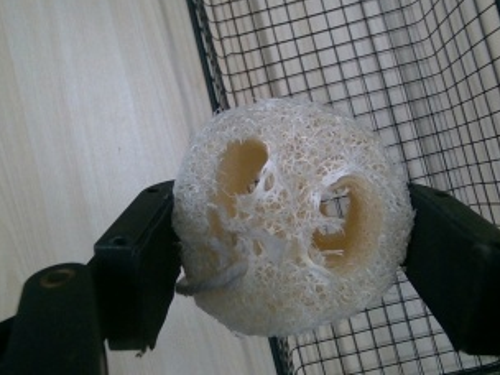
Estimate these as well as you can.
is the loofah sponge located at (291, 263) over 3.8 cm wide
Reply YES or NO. YES.
